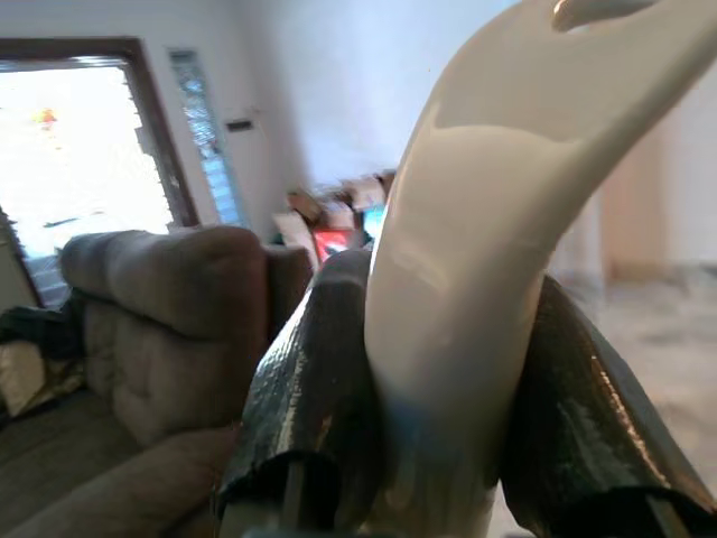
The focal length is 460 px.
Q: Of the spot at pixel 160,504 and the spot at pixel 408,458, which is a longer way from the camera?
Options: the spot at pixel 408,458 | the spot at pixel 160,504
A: the spot at pixel 160,504
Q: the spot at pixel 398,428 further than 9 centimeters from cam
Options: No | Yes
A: No
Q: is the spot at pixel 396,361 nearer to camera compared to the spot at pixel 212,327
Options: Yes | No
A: Yes
